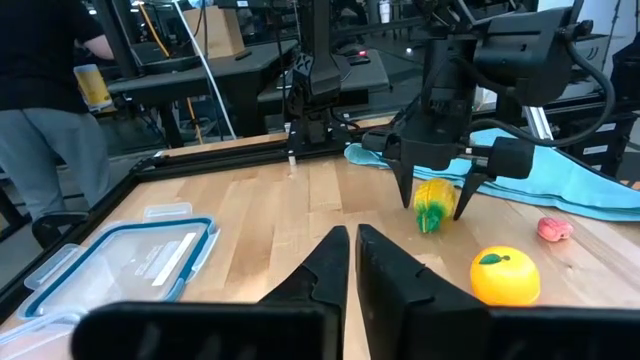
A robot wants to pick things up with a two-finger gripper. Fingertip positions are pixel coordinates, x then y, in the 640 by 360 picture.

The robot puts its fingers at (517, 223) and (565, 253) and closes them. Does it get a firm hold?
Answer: No

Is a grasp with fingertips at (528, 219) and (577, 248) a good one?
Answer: Yes

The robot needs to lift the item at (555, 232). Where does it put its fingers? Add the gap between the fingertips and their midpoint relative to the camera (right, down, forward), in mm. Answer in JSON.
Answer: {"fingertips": [[525, 227], [582, 240]], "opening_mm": 51, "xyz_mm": [246, 54, 344]}

